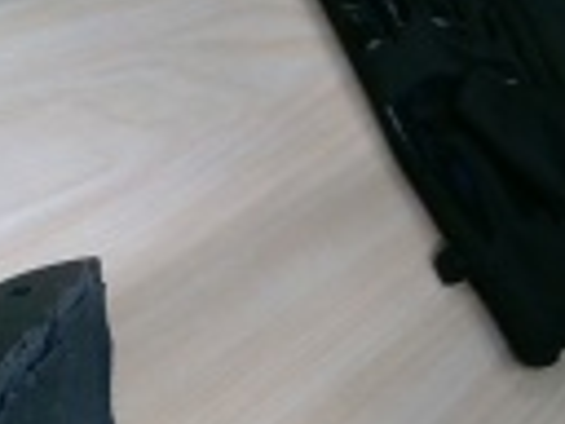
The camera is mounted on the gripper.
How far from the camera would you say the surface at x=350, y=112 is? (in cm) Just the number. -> 36.0
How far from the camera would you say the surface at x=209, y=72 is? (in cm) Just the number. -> 33.4
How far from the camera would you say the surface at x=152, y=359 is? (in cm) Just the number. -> 26.5
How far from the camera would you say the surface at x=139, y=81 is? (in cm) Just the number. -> 31.6
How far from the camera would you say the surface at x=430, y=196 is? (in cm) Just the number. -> 35.1
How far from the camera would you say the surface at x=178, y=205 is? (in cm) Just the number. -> 29.8
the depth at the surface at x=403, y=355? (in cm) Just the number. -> 31.1
